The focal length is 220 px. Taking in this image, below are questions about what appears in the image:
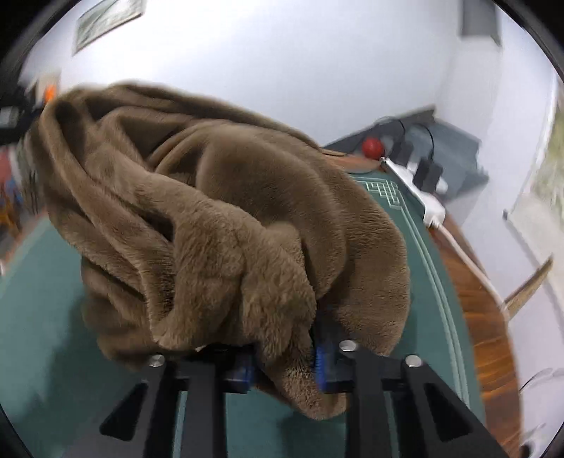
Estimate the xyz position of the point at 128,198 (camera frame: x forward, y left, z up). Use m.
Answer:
(0.074, 0.067, 0.021)

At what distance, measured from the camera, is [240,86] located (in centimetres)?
140.7

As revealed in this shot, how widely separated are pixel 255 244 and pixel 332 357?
0.051 metres

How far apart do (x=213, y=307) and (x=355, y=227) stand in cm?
7.1

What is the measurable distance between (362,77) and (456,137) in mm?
891

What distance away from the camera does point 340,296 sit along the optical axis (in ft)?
0.339

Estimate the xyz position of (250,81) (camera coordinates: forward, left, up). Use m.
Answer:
(1.376, 0.284, 1.363)

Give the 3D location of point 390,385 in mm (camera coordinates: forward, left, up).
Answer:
(60, -38, -49)

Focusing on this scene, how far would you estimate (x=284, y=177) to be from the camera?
0.097m

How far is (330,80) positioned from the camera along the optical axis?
1337 mm

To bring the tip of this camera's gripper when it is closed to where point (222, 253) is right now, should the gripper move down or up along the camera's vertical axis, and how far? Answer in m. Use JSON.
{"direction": "up", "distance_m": 0.034}

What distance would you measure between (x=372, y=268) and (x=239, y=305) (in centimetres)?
6.5

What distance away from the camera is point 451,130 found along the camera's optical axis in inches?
45.77

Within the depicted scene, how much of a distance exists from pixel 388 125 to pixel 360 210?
6.549ft

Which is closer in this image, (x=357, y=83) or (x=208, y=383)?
(x=208, y=383)

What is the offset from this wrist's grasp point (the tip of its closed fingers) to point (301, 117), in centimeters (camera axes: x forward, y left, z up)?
(144.8, -13.5, 112.5)

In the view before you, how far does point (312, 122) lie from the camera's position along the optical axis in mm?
1604

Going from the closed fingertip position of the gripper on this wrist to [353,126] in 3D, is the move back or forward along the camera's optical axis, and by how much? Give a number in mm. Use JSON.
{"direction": "forward", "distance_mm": 1462}

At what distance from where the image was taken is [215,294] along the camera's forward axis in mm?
72

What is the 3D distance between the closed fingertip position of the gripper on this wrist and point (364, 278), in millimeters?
52

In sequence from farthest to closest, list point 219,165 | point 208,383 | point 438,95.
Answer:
point 438,95 > point 219,165 > point 208,383

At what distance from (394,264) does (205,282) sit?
87mm

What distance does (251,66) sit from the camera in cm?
128.2

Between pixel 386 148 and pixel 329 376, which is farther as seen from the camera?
pixel 386 148

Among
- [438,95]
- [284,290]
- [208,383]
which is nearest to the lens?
[208,383]

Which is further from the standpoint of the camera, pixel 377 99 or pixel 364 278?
pixel 377 99

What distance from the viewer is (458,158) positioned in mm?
1108
